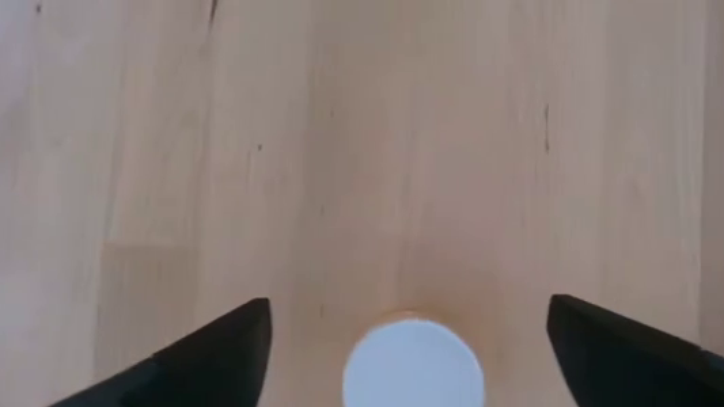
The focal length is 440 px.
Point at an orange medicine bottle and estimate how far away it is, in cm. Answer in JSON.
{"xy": [413, 387], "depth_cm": 13.9}
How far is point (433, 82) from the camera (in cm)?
21.0
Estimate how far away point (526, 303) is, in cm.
20.3
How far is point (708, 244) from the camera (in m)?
0.20
